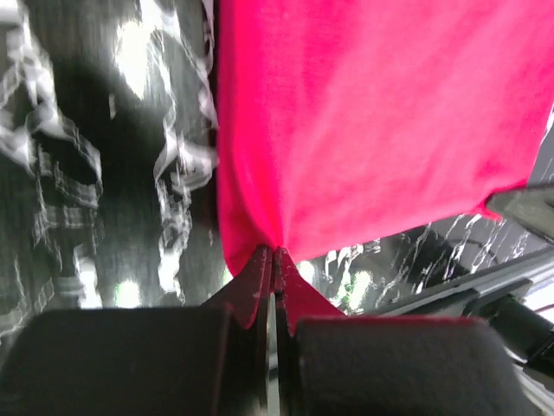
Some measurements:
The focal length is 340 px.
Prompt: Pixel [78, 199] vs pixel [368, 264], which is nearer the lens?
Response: Pixel [78, 199]

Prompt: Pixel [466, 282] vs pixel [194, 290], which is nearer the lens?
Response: Pixel [194, 290]

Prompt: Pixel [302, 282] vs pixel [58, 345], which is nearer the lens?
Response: Pixel [58, 345]

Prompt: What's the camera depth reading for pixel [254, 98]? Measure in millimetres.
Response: 129 mm

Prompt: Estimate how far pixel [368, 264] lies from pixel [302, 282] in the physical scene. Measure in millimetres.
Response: 160 mm

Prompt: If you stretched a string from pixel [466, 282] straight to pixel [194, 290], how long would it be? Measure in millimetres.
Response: 334 mm

